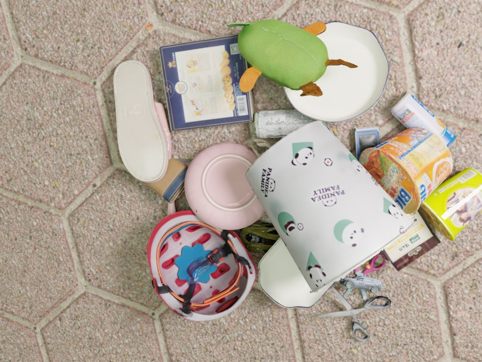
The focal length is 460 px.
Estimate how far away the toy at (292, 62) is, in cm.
86.9
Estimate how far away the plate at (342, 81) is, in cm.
90.8
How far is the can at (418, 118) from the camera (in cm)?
92.4
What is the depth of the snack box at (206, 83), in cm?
98.2
